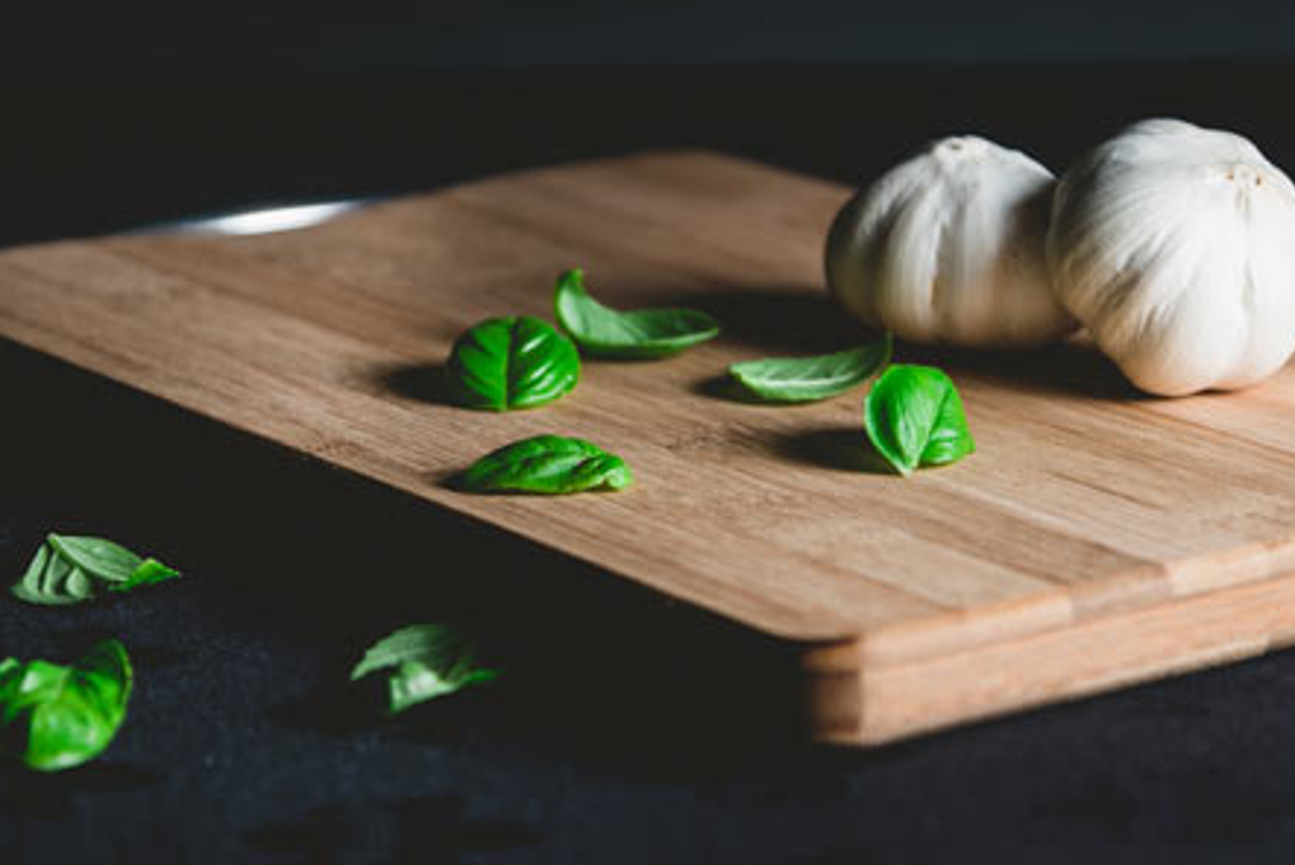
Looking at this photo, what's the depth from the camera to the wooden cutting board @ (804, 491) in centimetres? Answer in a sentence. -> I'd estimate 79.1 centimeters.
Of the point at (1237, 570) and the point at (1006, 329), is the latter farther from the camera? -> yes
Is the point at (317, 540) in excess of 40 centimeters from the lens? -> yes
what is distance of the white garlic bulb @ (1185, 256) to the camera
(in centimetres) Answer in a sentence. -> I'd say 82.6 centimeters.
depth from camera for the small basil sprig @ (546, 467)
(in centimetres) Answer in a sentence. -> The camera is 78.3 centimeters from the small basil sprig @ (546, 467).
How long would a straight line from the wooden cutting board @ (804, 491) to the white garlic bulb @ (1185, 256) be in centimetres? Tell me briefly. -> Straight line: 9.5 centimeters.
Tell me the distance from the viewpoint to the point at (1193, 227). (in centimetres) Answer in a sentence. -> I'd estimate 82.4 centimeters.
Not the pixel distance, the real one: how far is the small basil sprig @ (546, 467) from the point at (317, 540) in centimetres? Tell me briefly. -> About 6.1 centimeters, straight-line.
